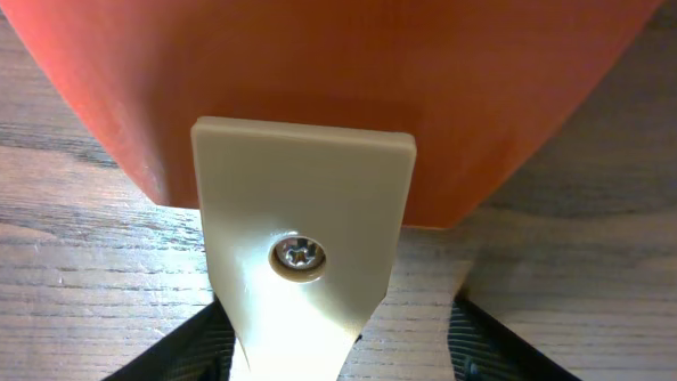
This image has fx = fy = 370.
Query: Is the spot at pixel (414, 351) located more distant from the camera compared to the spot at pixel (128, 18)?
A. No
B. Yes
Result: B. Yes
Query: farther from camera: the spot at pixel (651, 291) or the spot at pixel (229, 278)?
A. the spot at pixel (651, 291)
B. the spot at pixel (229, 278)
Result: A. the spot at pixel (651, 291)
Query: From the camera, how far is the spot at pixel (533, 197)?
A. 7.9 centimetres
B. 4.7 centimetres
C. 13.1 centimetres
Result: A. 7.9 centimetres
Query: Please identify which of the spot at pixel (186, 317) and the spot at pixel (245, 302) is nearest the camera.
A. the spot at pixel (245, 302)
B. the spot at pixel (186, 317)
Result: A. the spot at pixel (245, 302)
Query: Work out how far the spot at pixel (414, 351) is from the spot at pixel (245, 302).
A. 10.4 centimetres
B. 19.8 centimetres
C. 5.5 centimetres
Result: C. 5.5 centimetres
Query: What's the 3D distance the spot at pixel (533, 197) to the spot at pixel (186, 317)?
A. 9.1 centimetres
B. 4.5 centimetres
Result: A. 9.1 centimetres
